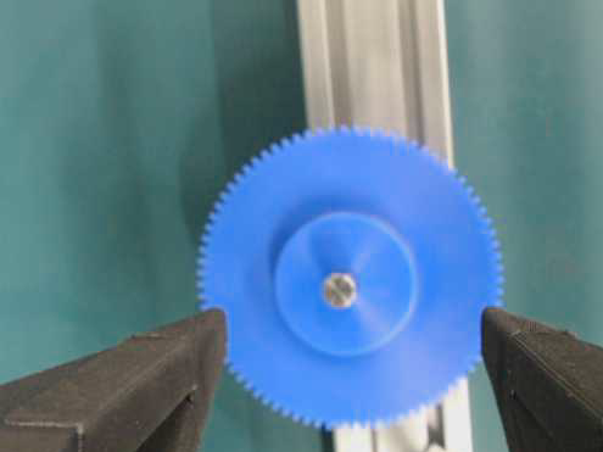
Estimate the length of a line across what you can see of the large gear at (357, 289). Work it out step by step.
Physical size ≈ 12.3 cm
Endpoints: (293, 138), (409, 412)
Size in pixels = √((409 − 293)² + (412 − 138)²) = 298 px
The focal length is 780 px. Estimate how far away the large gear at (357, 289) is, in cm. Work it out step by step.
Distance from the camera = focal length × physical size ÷ size in pixels = 780 × 12.3 ÷ 298 = 32.2 cm
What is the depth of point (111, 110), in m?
0.369
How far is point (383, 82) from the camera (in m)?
0.335
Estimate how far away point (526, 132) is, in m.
0.355
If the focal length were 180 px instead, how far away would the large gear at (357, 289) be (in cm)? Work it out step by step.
Distance from the camera = focal length × physical size ÷ size in pixels = 180 × 12.3 ÷ 298 = 7.4 cm
